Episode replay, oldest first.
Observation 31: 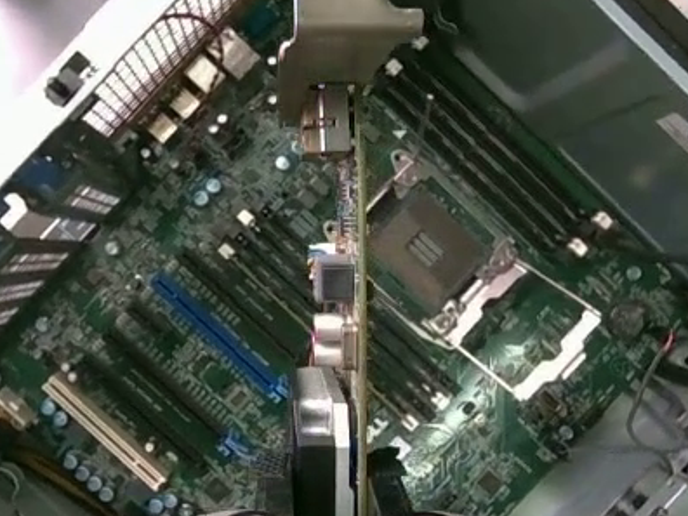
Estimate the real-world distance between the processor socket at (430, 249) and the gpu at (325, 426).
0.267m.
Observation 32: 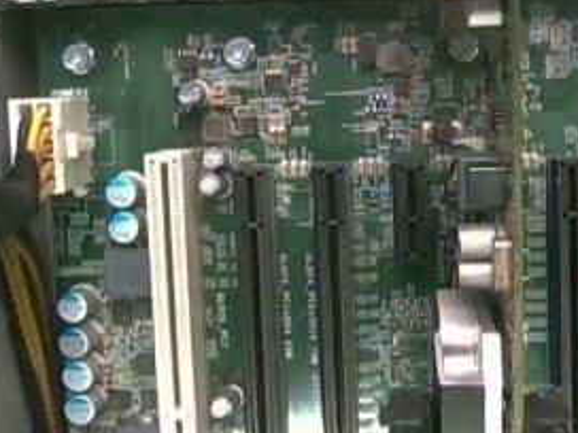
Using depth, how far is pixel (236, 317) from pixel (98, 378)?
0.040m.
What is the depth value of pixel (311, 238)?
0.228m.
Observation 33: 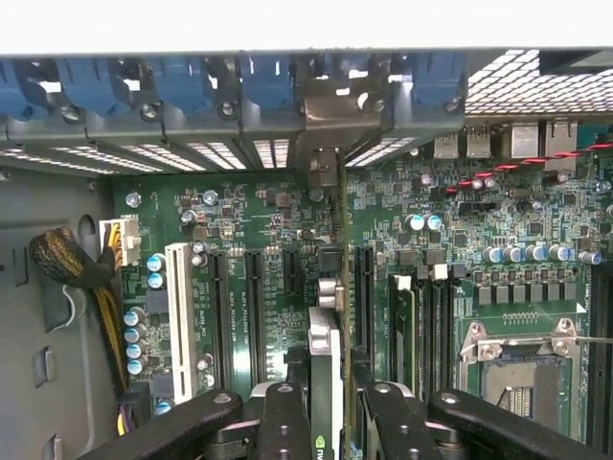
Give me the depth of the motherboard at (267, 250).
0.215m.
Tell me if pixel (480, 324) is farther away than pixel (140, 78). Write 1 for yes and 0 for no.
1
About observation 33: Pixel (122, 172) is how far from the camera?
0.196m.
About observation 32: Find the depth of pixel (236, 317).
0.234m.
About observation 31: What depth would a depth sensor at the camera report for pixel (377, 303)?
0.396m.
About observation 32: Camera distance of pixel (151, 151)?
0.231m.
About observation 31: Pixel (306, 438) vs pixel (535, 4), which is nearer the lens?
Pixel (306, 438).
